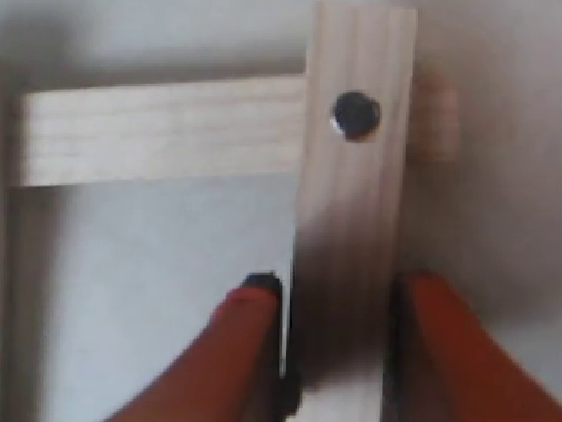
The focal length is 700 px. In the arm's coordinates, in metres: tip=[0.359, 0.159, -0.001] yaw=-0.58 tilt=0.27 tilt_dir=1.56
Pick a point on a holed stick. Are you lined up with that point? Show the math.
Holed stick: at (355, 182)
Going straight down, the gripper lands at: (343, 325)
Offset right in the image ≈ 0.002 m
Offset up in the image ≈ 0.026 m
Image right, in the arm's axes = (cos(yaw), sin(yaw)) = (cos(-0.58), sin(-0.58)) = (0.836, -0.548)
Image up, in the arm's axes = (-sin(yaw), cos(yaw)) = (0.548, 0.836)
Move = offset right × image right + offset up × image up = 0.002 × (0.836, -0.548) + 0.026 × (0.548, 0.836) = (0.016, 0.021) m
Target = tip + move = (0.359, 0.159) + (0.016, 0.021) = (0.375, 0.180) m
Distance to move = √(0.016² + 0.021²) = 0.026 m
Lined up (within 0.02 m)? 0.026 ≥ 0.02, so no
